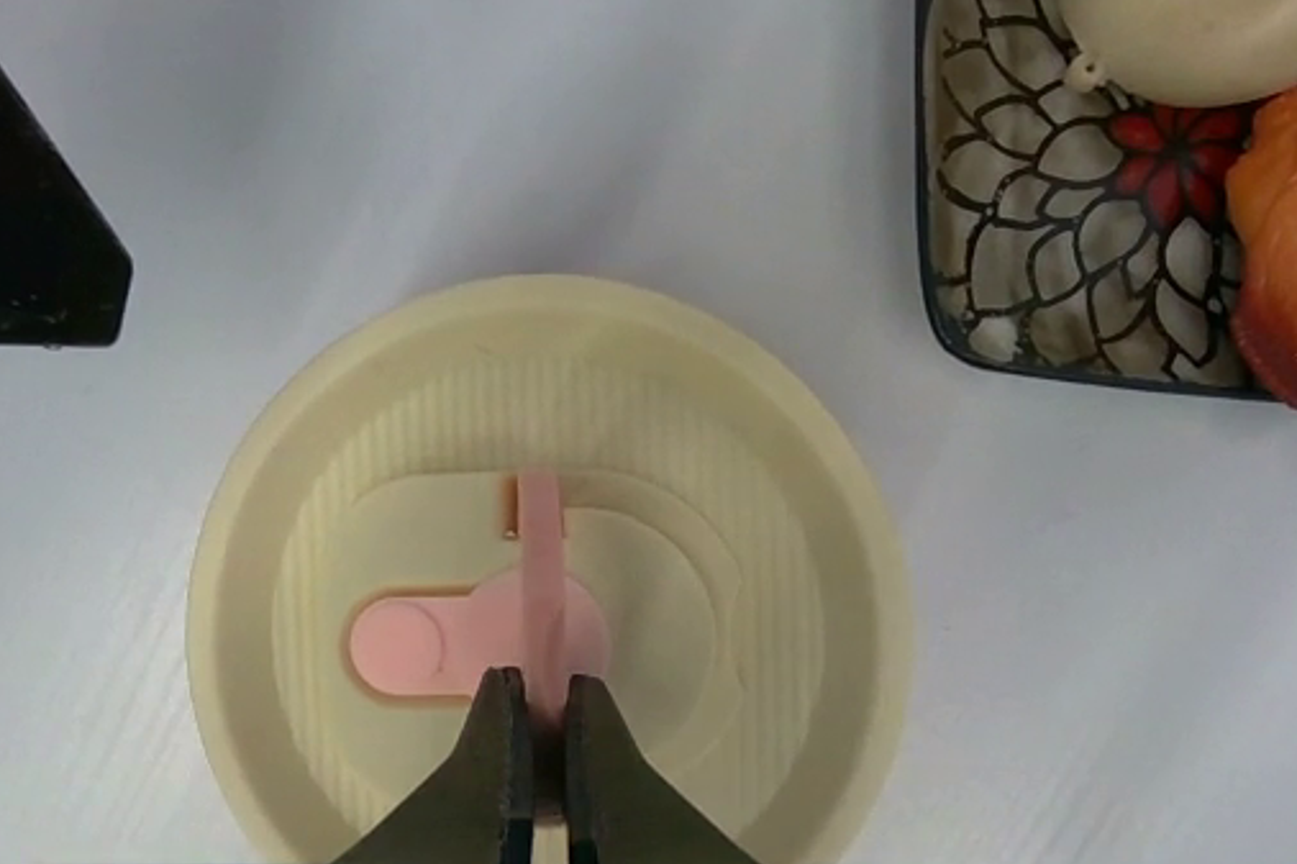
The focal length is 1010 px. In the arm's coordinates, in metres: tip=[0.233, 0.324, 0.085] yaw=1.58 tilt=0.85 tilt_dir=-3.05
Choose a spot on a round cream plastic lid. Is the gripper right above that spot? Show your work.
Round cream plastic lid: at (734, 547)
Where the gripper would land: (588, 649)
Error right in the image ~ 0.028 m
Error up in the image ~ 0.023 m
Image right, in the arm's axes = (cos(yaw), sin(yaw)) = (cos(1.58), sin(1.58)) = (-0.009, 1.000)
Image up, in the arm's axes = (-sin(yaw), cos(yaw)) = (-1.000, -0.009)
Move = error right * image right + error up * image up = 0.028 * (-0.009, 1.000) + 0.023 * (-1.000, -0.009) = (-0.023, 0.028) m
Goal = tip + move = (0.233, 0.324) + (-0.023, 0.028) = (0.210, 0.352) m
Length of the move = sqrt((-0.023)**2 + 0.028**2) = 0.036 m
Lined up (within 0.02 m)? 0.036 >= 0.02, so no
